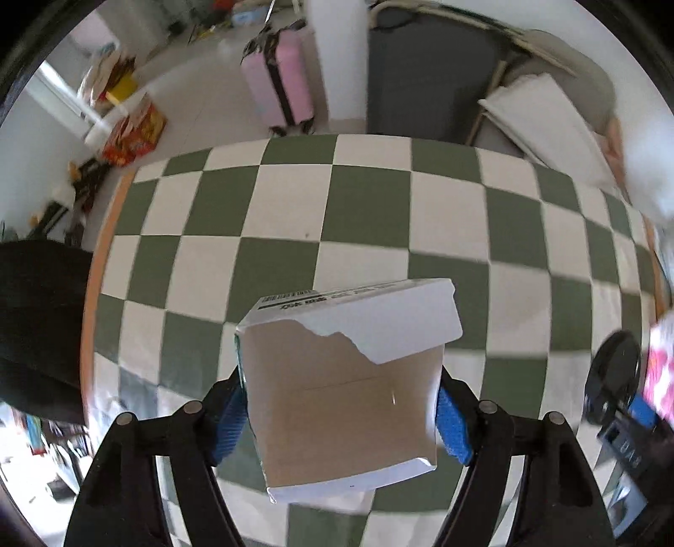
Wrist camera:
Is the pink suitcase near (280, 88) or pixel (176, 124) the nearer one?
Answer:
pink suitcase near (280, 88)
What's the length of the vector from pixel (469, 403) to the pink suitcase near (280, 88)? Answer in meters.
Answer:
1.216
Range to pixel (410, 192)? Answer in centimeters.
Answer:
23.6
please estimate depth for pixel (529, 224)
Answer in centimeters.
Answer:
22.0
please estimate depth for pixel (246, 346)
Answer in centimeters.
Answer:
8.5
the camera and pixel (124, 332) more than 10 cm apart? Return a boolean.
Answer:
true
